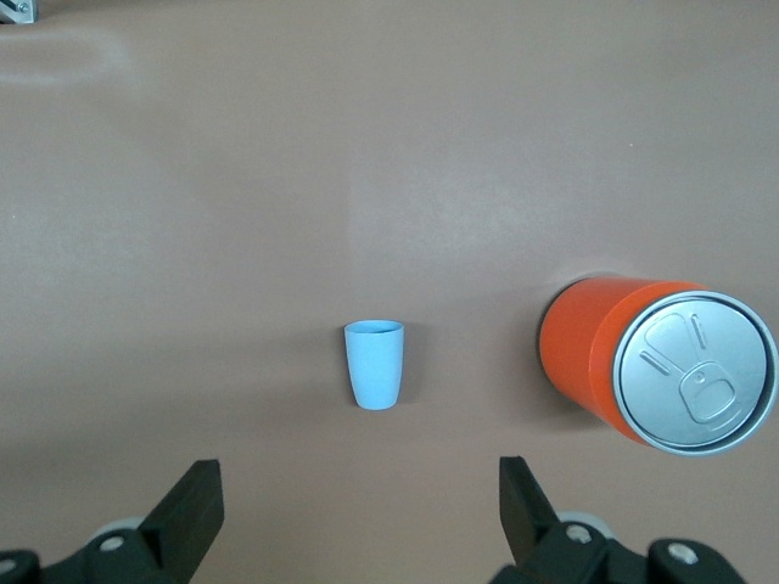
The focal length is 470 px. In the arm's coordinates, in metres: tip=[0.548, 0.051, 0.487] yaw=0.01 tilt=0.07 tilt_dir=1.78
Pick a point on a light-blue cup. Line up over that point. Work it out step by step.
Light-blue cup: at (374, 341)
Spot straight below the gripper: (386, 319)
Error right in the image ~ -0.015 m
Error up in the image ~ -0.022 m
Image right, in the arm's axes = (cos(yaw), sin(yaw)) = (cos(0.01), sin(0.01)) = (1.000, 0.010)
Image up, in the arm's axes = (-sin(yaw), cos(yaw)) = (-0.010, 1.000)
Move = error right * image right + error up * image up = -0.015 * (1.000, 0.010) + (-0.022) * (-0.010, 1.000) = (-0.015, -0.022) m
New position = tip + move = (0.548, 0.051) + (-0.015, -0.022) = (0.533, 0.029) m
Length of the move = sqrt((-0.015)**2 + (-0.022)**2) = 0.027 m
Lined up before moving (within 0.02 m)? 0.027 >= 0.02, so no
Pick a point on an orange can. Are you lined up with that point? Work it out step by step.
Orange can: at (670, 359)
Spot straight below the gripper: (386, 319)
Error right in the image ~ 0.283 m
Error up in the image ~ -0.024 m
Image right, in the arm's axes = (cos(yaw), sin(yaw)) = (cos(0.01), sin(0.01)) = (1.000, 0.010)
Image up, in the arm's axes = (-sin(yaw), cos(yaw)) = (-0.010, 1.000)
Move = error right * image right + error up * image up = 0.283 * (1.000, 0.010) + (-0.024) * (-0.010, 1.000) = (0.283, -0.021) m
New position = tip + move = (0.548, 0.051) + (0.283, -0.021) = (0.831, 0.030) m
Length of the move = sqrt(0.283**2 + (-0.021)**2) = 0.284 m
Lined up (within 0.02 m)? 0.284 >= 0.02, so no
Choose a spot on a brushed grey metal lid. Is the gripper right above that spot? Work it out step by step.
Brushed grey metal lid: at (696, 355)
Spot straight below the gripper: (386, 319)
Error right in the image ~ 0.310 m
Error up in the image ~ -0.021 m
Image right, in the arm's axes = (cos(yaw), sin(yaw)) = (cos(0.01), sin(0.01)) = (1.000, 0.010)
Image up, in the arm's axes = (-sin(yaw), cos(yaw)) = (-0.010, 1.000)
Move = error right * image right + error up * image up = 0.310 * (1.000, 0.010) + (-0.021) * (-0.010, 1.000) = (0.310, -0.018) m
New position = tip + move = (0.548, 0.051) + (0.310, -0.018) = (0.858, 0.033) m
Length of the move = sqrt(0.310**2 + (-0.018)**2) = 0.311 m
Lined up (within 0.02 m)? 0.311 >= 0.02, so no
